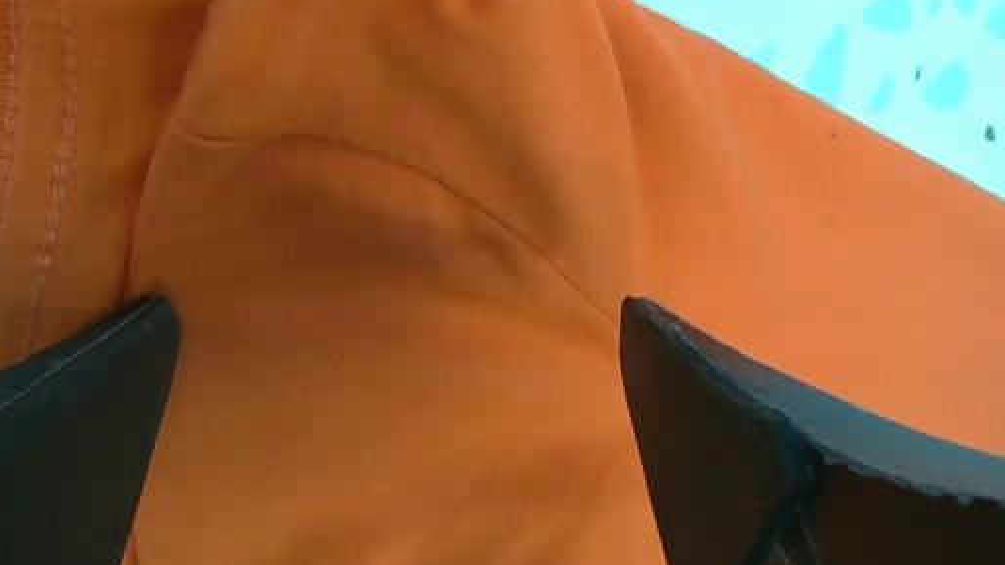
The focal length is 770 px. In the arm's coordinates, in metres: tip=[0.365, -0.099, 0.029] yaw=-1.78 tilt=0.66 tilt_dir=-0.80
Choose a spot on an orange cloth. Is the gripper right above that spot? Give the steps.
Orange cloth: pixel (276, 58)
Going straight down, the gripper lands at: (379, 298)
Offset right in the image ~ -0.019 m
Offset up in the image ~ 0.050 m
Image right, in the arm's axes = (cos(yaw), sin(yaw)) = (cos(-1.78), sin(-1.78)) = (-0.208, -0.978)
Image up, in the arm's axes = (-sin(yaw), cos(yaw)) = (0.978, -0.208)
Move = offset right * image right + offset up * image up = -0.019 * (-0.208, -0.978) + 0.050 * (0.978, -0.208) = (0.053, 0.008) m
New position = tip + move = (0.365, -0.099) + (0.053, 0.008) = (0.418, -0.091) m
Distance to move = sqrt(0.053**2 + 0.008**2) = 0.054 m
Lined up (within 0.02 m)? 0.054 >= 0.02, so no
